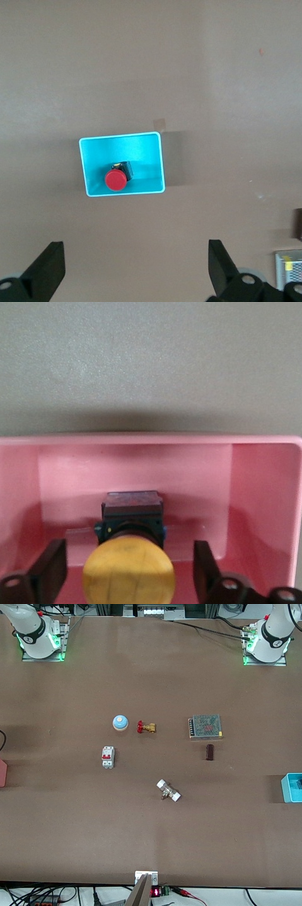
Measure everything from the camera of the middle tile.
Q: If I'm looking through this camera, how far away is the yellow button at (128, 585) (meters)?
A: 0.12 m
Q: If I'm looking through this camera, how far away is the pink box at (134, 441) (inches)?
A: 5 in
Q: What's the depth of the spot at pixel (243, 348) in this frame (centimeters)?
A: 19 cm
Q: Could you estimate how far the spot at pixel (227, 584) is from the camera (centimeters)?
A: 11 cm
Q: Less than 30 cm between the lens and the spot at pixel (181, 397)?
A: Yes
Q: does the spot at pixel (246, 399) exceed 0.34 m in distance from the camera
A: No
